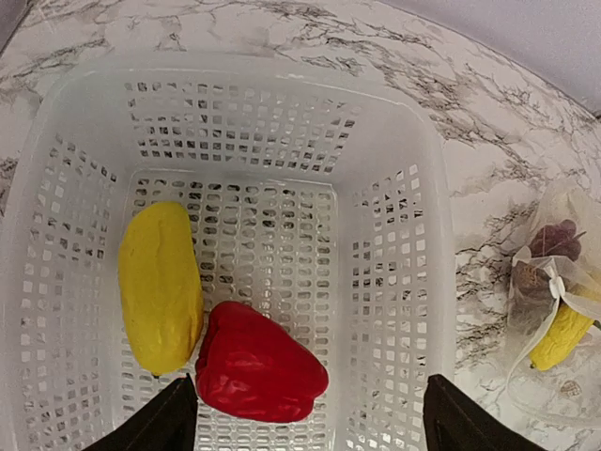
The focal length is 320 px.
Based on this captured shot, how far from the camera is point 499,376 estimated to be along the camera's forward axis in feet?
0.945

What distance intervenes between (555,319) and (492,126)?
0.262 meters

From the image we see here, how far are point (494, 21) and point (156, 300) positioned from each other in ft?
1.957

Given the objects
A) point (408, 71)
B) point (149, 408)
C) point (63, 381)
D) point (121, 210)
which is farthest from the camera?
point (408, 71)

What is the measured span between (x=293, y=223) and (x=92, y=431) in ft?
0.796

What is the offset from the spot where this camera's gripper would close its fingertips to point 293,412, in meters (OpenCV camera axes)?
(-0.009, 0.062, 0.087)

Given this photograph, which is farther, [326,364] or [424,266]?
[326,364]

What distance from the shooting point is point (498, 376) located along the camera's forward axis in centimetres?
28.8

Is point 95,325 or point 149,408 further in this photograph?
point 95,325

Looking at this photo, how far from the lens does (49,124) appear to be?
144 millimetres

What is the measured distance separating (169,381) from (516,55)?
0.702 m

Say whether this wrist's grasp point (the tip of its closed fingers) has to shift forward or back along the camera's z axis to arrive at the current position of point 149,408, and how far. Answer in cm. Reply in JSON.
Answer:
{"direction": "back", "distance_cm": 2.3}

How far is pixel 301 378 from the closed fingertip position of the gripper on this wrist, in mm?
100

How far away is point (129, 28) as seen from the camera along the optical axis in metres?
0.277

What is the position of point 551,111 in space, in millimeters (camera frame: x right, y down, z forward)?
(442, -217, 425)

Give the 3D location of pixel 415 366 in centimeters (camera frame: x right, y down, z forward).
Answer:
(6.8, 8.4, 17.8)

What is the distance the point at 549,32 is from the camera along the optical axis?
360 millimetres

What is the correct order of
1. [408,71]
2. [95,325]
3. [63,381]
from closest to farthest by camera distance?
[63,381]
[95,325]
[408,71]

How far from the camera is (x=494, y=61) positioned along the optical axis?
40.8 cm

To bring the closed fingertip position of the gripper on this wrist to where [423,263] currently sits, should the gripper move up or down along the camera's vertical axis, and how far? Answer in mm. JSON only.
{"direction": "up", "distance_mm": 33}

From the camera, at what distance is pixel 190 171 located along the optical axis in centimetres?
25.4

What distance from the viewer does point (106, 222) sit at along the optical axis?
0.217m

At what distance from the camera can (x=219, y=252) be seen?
24.7cm

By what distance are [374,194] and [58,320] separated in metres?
0.245

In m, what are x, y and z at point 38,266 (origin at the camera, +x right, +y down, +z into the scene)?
(-0.161, 0.021, 0.143)

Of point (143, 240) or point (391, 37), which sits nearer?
point (143, 240)

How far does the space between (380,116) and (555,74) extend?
56.3 cm
